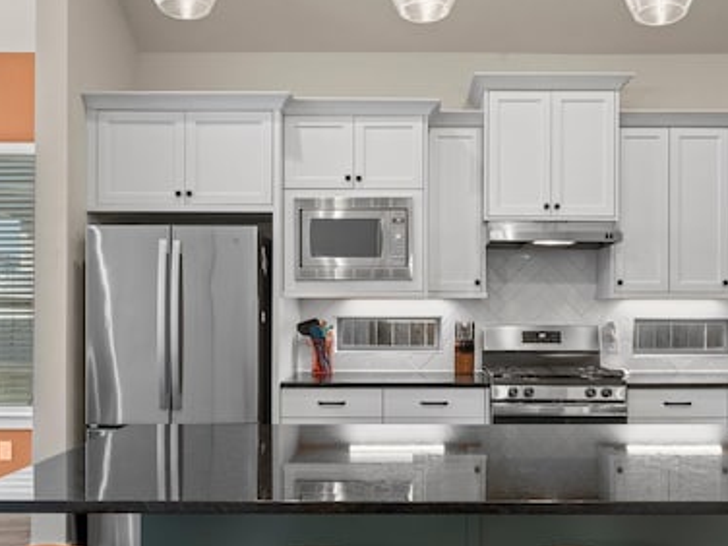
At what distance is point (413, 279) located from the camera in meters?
4.66

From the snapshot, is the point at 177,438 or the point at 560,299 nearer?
the point at 177,438

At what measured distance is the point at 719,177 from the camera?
4.66m

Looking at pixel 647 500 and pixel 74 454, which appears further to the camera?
pixel 74 454

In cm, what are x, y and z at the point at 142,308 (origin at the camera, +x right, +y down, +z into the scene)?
(-115, 19, 438)

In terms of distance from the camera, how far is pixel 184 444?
8.43 ft

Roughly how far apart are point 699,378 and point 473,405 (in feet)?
4.42

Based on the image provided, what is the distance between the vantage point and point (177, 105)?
4649 millimetres

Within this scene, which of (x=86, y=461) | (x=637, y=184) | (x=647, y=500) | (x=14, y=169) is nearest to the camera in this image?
(x=647, y=500)

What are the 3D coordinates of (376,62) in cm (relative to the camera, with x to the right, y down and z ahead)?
(9, -131, 520)

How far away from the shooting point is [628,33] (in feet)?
16.3

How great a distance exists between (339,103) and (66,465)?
2.88m

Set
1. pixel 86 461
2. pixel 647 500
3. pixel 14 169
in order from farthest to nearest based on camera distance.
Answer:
pixel 14 169, pixel 86 461, pixel 647 500

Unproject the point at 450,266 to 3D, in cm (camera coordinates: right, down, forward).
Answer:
(50, -4, 474)

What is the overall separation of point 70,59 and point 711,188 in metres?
3.58

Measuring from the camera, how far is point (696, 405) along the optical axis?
433 cm

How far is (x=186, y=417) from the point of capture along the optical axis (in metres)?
4.33

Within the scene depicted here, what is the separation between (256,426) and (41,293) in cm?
200

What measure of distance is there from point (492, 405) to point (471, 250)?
923 mm

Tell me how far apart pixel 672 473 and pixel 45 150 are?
11.7 ft

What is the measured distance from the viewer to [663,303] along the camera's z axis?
5006mm

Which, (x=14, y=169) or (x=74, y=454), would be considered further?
(x=14, y=169)

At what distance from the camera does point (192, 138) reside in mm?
4658
